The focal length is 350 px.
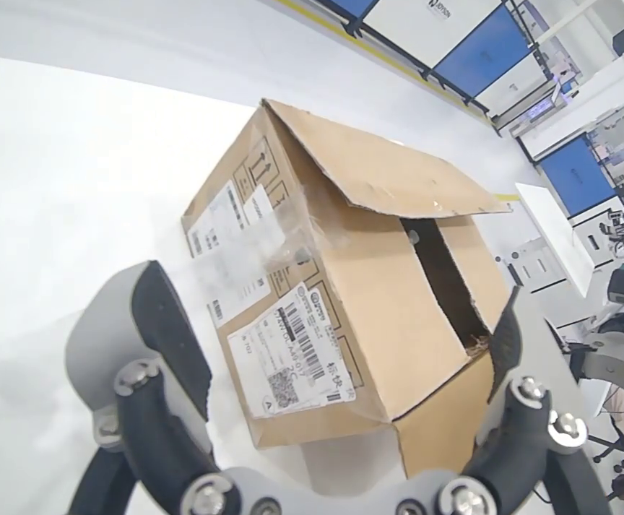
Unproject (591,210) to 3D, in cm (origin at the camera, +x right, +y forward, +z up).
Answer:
(437.6, 503.4, 74.8)

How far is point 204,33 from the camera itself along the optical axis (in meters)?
1.726

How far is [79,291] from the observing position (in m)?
0.282

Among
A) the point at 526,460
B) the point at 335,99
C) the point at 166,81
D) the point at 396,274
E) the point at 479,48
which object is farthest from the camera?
the point at 479,48

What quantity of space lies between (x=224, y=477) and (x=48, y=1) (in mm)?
1782

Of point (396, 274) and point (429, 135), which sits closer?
point (396, 274)

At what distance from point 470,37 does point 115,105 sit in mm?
4140

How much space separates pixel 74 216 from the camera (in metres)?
0.305

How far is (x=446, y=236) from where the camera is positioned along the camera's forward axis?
34.1 centimetres

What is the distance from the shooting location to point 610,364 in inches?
14.52

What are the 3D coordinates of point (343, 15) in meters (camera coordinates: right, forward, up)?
(0.245, 2.752, 1.926)

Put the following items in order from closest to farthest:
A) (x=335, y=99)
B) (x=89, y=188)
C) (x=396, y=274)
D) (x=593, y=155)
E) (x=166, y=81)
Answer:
(x=396, y=274) → (x=89, y=188) → (x=166, y=81) → (x=335, y=99) → (x=593, y=155)

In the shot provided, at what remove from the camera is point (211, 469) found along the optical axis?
67 millimetres

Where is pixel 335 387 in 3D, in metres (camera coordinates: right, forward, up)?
(0.016, 0.226, -0.087)

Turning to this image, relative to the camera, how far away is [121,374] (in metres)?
0.078

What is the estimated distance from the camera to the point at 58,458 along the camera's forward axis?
0.744 ft

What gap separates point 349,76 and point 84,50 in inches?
71.46

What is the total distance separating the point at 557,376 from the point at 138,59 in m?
1.701

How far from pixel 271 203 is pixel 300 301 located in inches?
2.97

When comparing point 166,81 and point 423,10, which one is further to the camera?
point 423,10

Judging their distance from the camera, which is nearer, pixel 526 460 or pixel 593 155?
pixel 526 460

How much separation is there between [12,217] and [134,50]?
56.71 inches

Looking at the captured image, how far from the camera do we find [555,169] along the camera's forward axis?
5392mm
